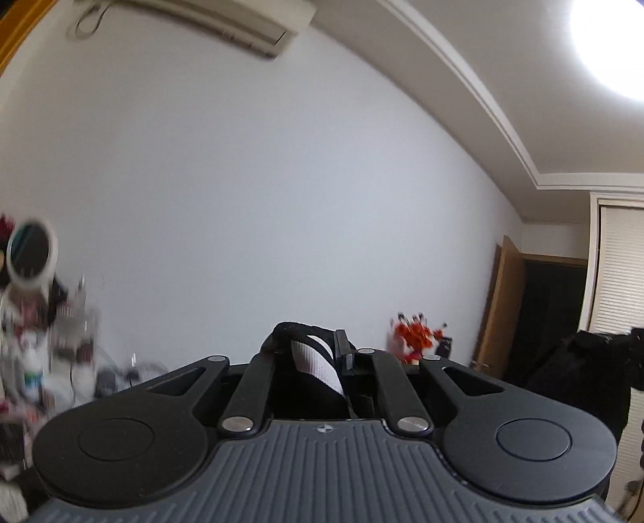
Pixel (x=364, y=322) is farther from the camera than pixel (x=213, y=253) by eighteen inches.
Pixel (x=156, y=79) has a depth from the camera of thirty-one inches.
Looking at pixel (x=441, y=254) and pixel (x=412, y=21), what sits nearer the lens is pixel (x=412, y=21).
